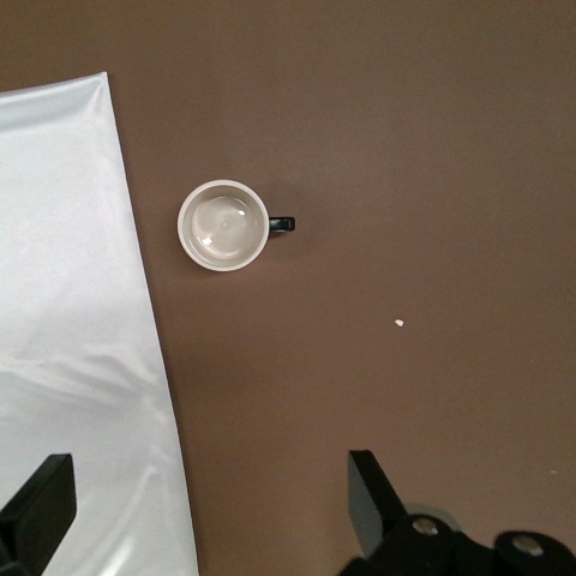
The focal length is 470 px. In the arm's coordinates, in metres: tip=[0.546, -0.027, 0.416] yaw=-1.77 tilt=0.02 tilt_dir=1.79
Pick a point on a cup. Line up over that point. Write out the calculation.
Cup: pixel (225, 222)
Spot straight below the gripper: (237, 296)
Error right in the image ~ -0.013 m
Error up in the image ~ 0.091 m
Image right, in the arm's axes = (cos(yaw), sin(yaw)) = (cos(-1.77), sin(-1.77)) = (-0.198, -0.980)
Image up, in the arm's axes = (-sin(yaw), cos(yaw)) = (0.980, -0.198)
Move = error right * image right + error up * image up = -0.013 * (-0.198, -0.980) + 0.091 * (0.980, -0.198) = (0.092, -0.005) m
Goal = tip + move = (0.546, -0.027) + (0.092, -0.005) = (0.638, -0.032) m
Distance to move = sqrt(0.092**2 + (-0.005)**2) = 0.092 m
Lined up before moving (within 0.02 m)? 0.092 >= 0.02, so no
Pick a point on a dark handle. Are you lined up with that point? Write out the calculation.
Dark handle: pixel (279, 222)
Spot straight below the gripper: (237, 296)
Error right in the image ~ 0.047 m
Error up in the image ~ 0.089 m
Image right, in the arm's axes = (cos(yaw), sin(yaw)) = (cos(-1.77), sin(-1.77)) = (-0.198, -0.980)
Image up, in the arm's axes = (-sin(yaw), cos(yaw)) = (0.980, -0.198)
Move = error right * image right + error up * image up = 0.047 * (-0.198, -0.980) + 0.089 * (0.980, -0.198) = (0.078, -0.064) m
Goal = tip + move = (0.546, -0.027) + (0.078, -0.064) = (0.624, -0.091) m
Distance to move = sqrt(0.078**2 + (-0.064)**2) = 0.101 m
Lined up (within 0.02 m)? 0.101 >= 0.02, so no
